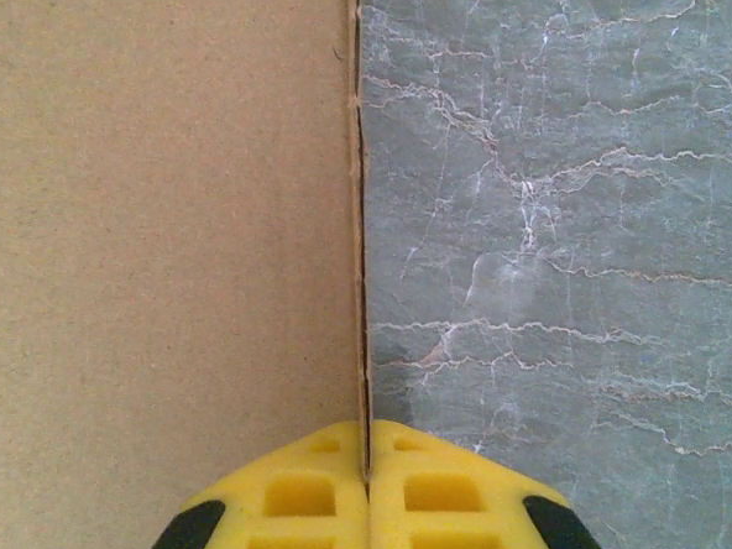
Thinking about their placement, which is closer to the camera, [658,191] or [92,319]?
[92,319]

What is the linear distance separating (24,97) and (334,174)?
0.249 ft

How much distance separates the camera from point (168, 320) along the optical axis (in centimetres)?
11.5

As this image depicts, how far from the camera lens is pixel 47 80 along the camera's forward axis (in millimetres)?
114

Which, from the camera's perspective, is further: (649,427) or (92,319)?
(649,427)

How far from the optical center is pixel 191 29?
4.54 inches

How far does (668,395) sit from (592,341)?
2.8cm

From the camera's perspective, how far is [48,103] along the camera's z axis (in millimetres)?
114

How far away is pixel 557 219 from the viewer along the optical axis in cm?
13.2

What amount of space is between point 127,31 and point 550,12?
0.11m

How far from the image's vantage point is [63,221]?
114 millimetres

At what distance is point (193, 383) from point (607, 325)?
0.11 meters

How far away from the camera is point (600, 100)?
13.3cm

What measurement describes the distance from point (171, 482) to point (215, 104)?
3.63 inches

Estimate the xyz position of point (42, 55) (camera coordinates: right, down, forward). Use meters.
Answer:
(-0.077, -0.053, 0.114)

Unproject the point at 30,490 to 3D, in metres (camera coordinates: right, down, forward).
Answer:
(-0.080, 0.051, 0.116)

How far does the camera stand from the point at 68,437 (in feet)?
0.38

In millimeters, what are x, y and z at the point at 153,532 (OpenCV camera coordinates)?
(-52, 63, 119)

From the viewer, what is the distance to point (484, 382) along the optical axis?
129 millimetres

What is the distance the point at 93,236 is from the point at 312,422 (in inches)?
2.70
